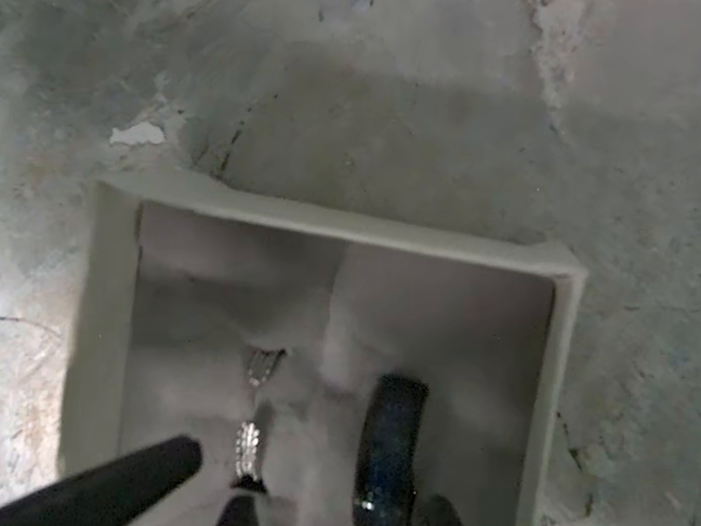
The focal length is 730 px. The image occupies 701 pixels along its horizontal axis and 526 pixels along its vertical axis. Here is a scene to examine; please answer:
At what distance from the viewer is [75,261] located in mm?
150

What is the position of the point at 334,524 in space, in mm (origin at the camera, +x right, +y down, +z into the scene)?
(-3, 39, 132)

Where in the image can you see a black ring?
(392, 458)

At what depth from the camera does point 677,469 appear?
137 millimetres

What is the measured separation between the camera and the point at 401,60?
13.4cm

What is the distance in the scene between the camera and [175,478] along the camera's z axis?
0.095 m

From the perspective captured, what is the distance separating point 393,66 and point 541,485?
2.74 inches

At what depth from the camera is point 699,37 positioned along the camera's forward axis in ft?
0.411

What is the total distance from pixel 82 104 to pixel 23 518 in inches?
3.52

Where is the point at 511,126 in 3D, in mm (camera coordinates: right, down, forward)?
(29, -24, 133)

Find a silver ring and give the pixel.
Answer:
(249, 441)

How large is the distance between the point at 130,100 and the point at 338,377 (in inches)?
2.58

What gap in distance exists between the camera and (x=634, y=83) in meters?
0.128

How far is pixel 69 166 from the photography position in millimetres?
147

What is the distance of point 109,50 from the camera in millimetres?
142

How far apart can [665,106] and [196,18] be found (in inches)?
3.49

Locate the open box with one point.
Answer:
(544, 379)
